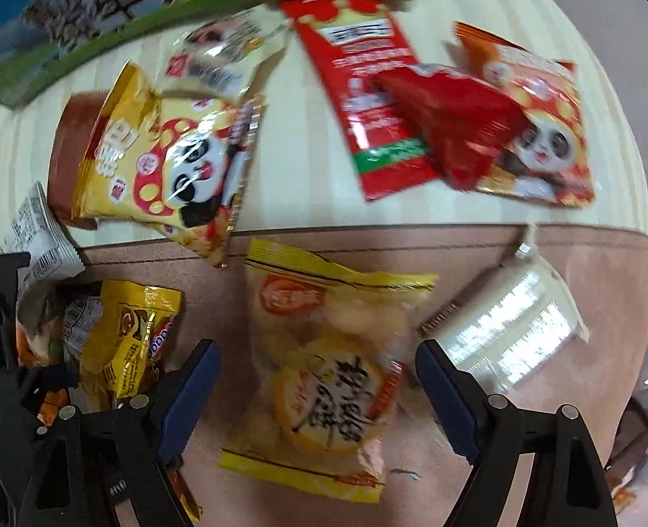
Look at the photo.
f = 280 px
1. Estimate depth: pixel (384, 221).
Approx. 12.1 centimetres.
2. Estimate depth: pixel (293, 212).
Approx. 12.2 centimetres.
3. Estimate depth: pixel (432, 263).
Approx. 12.1 centimetres.
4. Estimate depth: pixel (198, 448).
Approx. 13.0 centimetres.
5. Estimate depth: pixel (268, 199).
Approx. 12.2 centimetres.
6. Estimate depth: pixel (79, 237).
Approx. 13.0 centimetres.
